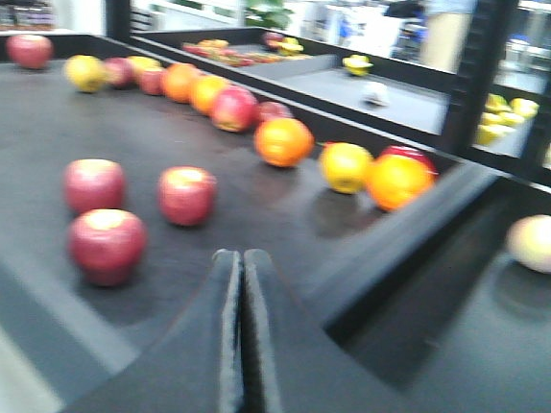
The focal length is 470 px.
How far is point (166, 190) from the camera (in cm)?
62.2
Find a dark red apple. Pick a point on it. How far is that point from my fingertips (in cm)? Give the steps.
Where the fingertips would meet: at (243, 286), depth ≈ 12.0 cm
Dark red apple: at (236, 106), depth ≈ 98.9 cm
Forward = object depth − fingertip depth = 98.9 − 12.0 = 86.9 cm
Right of the fingertips ≈ -1.3 cm
Down from the fingertips ≈ -15.9 cm
Distance = √(forward² + right² + down²) = √(86.9² + (-1.3)² + (-15.9)²) = 88.4 cm
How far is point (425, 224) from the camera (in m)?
0.606
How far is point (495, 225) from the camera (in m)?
0.770
